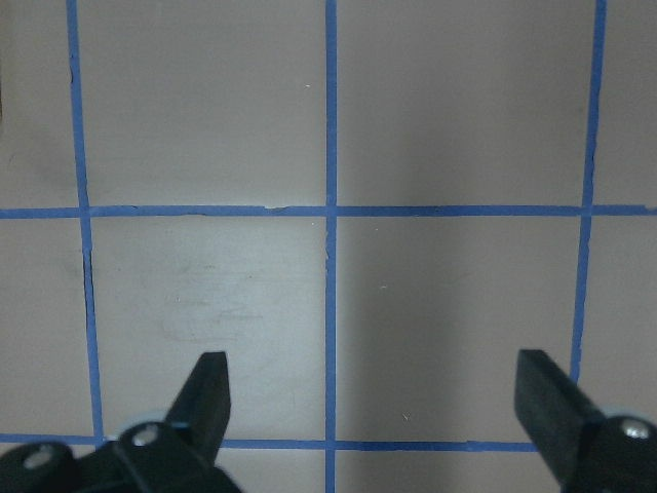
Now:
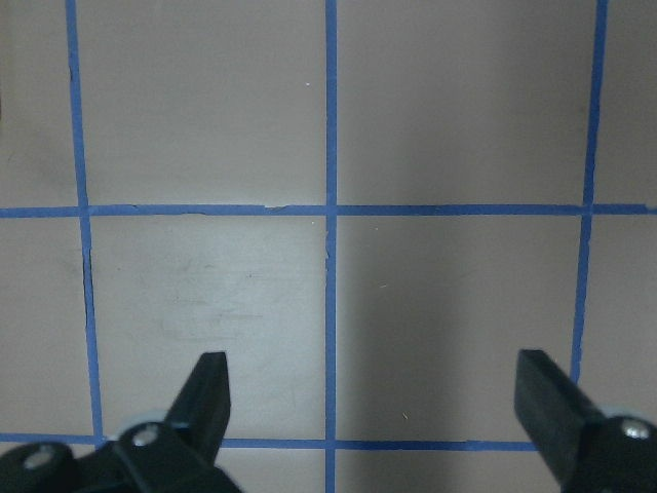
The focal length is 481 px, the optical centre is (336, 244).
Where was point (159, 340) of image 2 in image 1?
[159, 341]
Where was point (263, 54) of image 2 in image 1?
[263, 56]
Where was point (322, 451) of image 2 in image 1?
[322, 452]
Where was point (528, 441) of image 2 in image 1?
[528, 441]
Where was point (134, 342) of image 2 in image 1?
[135, 343]
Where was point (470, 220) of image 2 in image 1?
[470, 221]
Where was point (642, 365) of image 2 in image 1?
[641, 365]
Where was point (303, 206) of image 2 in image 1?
[303, 207]
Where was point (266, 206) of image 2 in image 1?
[266, 207]
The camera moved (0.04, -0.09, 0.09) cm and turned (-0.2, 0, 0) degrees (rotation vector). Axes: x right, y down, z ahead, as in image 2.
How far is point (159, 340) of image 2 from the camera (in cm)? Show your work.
Same point in image 1: (159, 341)
Lens distortion: small
Without the rotation = (159, 341) rotated by (0.2, 0, 0) degrees = (159, 339)
Disparity in y = 339 - 340 = -1 px, too small to triangulate
Estimated depth ≈ 47.4 cm
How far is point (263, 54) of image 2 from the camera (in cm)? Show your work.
Same point in image 1: (263, 56)
Lens distortion: small
Without the rotation = (263, 56) rotated by (0.2, 0, 0) degrees = (263, 54)
Disparity in x = 263 - 263 = 0 px, too small to triangulate
Estimated depth ≈ 43.5 cm
